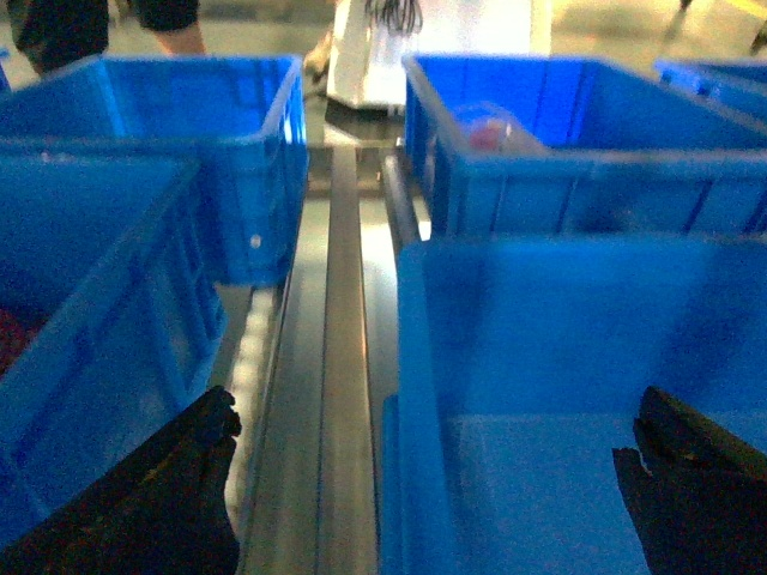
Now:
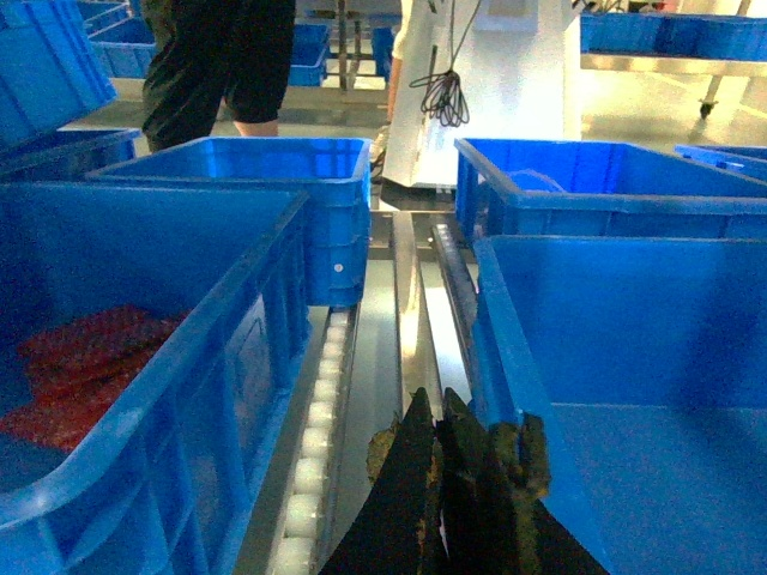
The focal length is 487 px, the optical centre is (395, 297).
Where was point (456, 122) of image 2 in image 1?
[407, 28]
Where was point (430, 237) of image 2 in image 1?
[378, 174]
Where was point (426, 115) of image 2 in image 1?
[372, 19]
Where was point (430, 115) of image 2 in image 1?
[377, 19]
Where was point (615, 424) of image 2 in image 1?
[567, 441]
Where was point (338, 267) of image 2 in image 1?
[255, 241]
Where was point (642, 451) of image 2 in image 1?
[596, 476]
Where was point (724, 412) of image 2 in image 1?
hidden
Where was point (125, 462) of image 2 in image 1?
out of view
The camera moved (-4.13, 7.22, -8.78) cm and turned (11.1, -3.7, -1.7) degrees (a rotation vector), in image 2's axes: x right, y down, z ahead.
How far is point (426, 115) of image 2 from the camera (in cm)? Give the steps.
Same point in image 1: (372, 19)
Lens distortion: small
With the camera's turn undone = (372, 19) rotated by (-11.1, 3.7, 1.7) degrees = (410, 133)
Parallax in y = 133 - 115 = 18 px
Pixels from centre = 133 - 297 = -164 px
Depth = (focal length · move down - pixels from centre · move ahead) / parallax = (487 · 7.22 - (-164) · (-8.78)) / 18 = (3516.14 - 1439.92) / 18 = 2076.22 / 18 = 115.3 cm
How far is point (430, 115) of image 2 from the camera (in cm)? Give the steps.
Same point in image 1: (377, 19)
Lens distortion: small
With the camera's turn undone = (377, 19) rotated by (-11.1, 3.7, 1.7) degrees = (415, 133)
Parallax in y = 133 - 115 = 18 px
Pixels from centre = 133 - 297 = -164 px
Depth = (focal length · move down - pixels from centre · move ahead) / parallax = (487 · 7.22 - (-164) · (-8.78)) / 18 = (3516.14 - 1439.92) / 18 = 2076.22 / 18 = 115.3 cm
